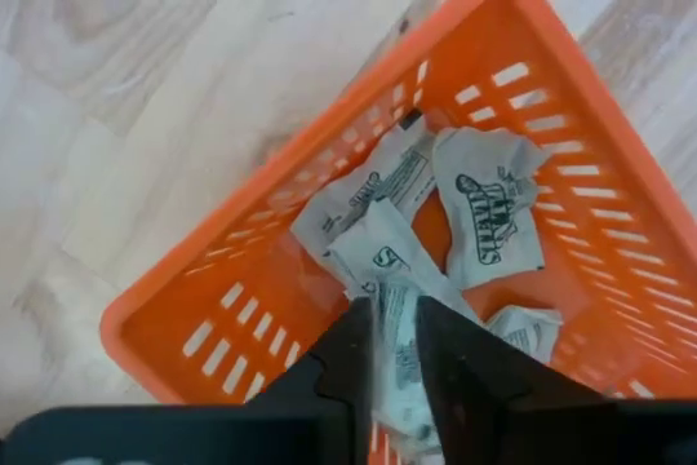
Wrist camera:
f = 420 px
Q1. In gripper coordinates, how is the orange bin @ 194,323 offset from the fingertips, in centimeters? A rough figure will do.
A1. 5 to the left, then 0 down, then 0 back

